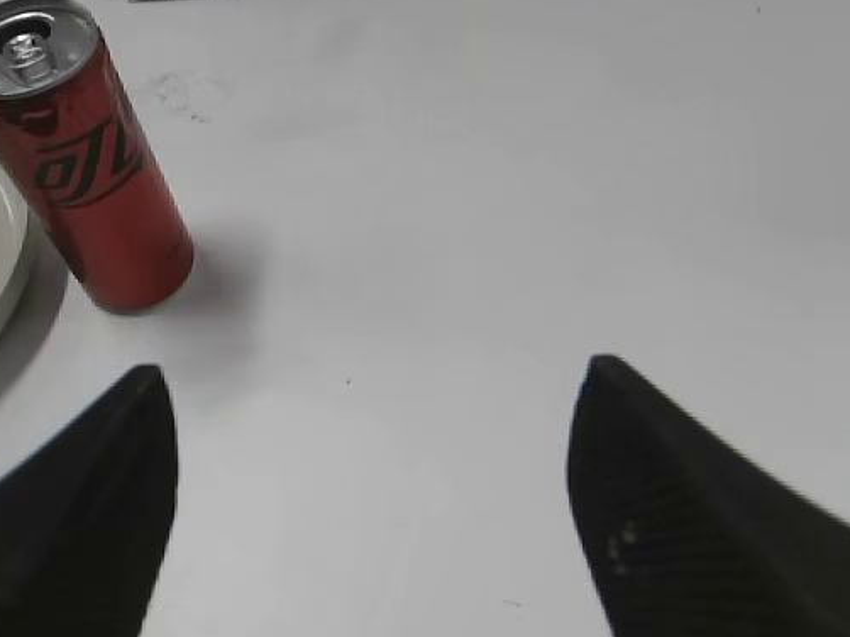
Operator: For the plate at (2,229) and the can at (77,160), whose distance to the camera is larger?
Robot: plate
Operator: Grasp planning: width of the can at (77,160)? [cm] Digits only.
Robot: 5.2
